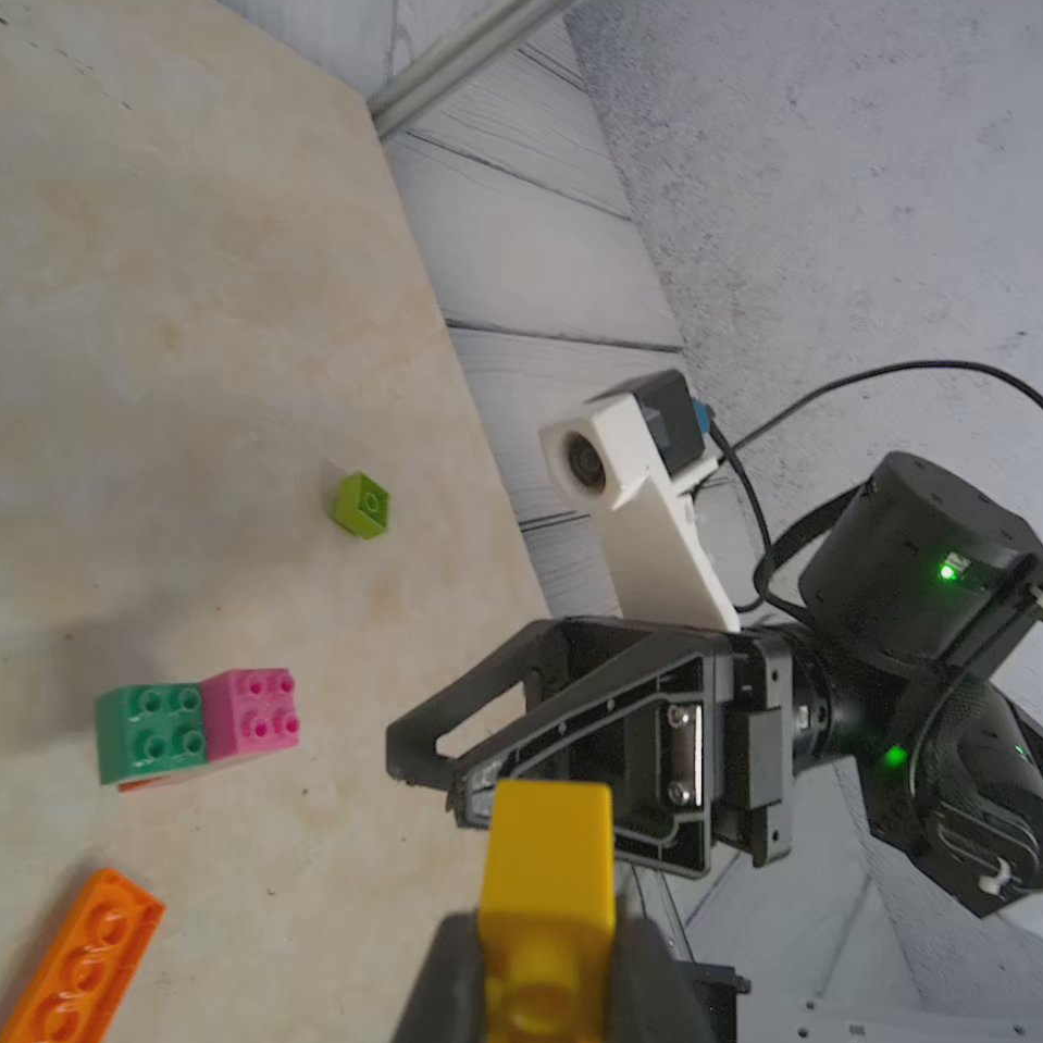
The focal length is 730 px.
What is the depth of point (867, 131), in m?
0.65
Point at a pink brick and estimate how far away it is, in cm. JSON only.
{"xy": [251, 698], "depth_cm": 29.2}
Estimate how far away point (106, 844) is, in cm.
30.4
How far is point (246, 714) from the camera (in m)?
0.29
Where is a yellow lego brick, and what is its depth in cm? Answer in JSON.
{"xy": [548, 894], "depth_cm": 7.7}
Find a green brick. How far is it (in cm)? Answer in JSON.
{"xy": [149, 721], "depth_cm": 27.6}
